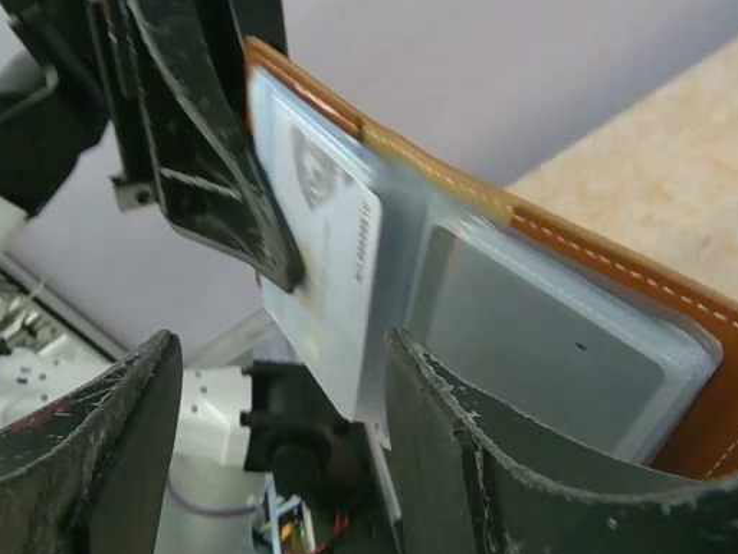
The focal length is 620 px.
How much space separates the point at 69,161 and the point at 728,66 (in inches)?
25.61

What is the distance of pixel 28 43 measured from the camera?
0.270 m

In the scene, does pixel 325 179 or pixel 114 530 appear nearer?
pixel 114 530

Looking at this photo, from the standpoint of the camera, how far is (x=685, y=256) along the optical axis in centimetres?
54.9

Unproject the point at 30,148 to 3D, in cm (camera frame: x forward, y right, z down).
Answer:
(29.6, -17.1, -6.5)

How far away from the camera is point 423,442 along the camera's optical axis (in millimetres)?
106

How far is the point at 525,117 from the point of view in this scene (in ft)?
2.421

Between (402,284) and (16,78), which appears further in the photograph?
(16,78)

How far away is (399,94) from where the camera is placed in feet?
2.268

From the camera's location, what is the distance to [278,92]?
16.6 centimetres

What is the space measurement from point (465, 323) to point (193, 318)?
71.1 cm

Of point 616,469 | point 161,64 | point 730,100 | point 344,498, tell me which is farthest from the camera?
point 730,100

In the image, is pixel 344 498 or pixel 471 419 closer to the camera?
pixel 471 419

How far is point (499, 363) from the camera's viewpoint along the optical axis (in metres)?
0.149

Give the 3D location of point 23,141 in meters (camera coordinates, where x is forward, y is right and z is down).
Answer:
(0.293, -0.174, -0.068)

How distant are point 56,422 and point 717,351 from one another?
10.6cm

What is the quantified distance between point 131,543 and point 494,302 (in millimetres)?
86

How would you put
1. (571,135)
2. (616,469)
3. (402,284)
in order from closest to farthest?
1. (616,469)
2. (402,284)
3. (571,135)

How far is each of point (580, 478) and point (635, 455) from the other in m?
0.066

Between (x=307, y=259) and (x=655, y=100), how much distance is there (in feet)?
2.054

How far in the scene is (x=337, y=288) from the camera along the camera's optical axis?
6.85 inches

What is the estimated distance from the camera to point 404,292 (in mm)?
160

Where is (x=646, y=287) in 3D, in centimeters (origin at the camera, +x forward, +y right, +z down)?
(11.6, 4.9, 0.2)
